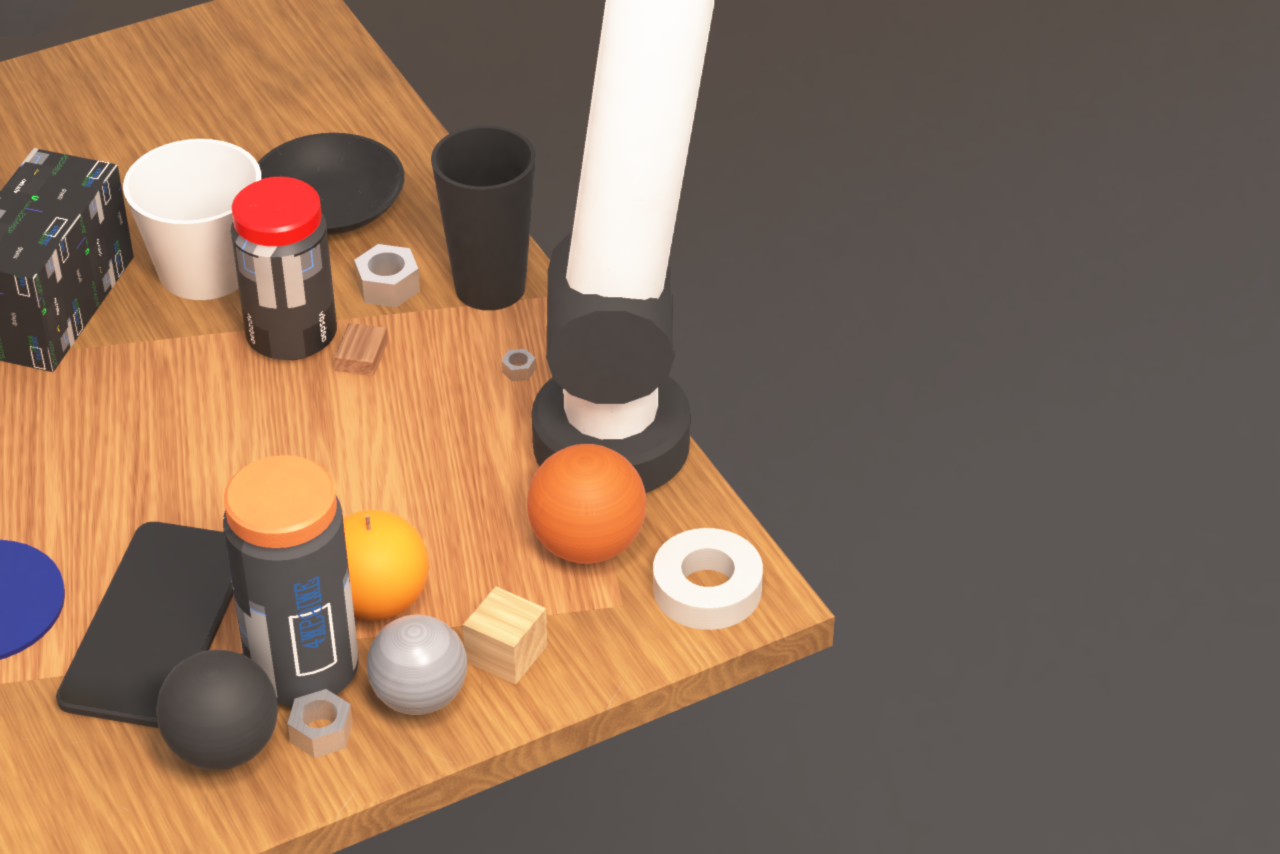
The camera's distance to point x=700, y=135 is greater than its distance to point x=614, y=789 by 0.72 m.
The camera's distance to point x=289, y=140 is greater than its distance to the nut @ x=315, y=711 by 0.40 m.
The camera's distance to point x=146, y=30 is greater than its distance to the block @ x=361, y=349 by 0.29 m.
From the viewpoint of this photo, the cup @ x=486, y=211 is 1.67 m away.
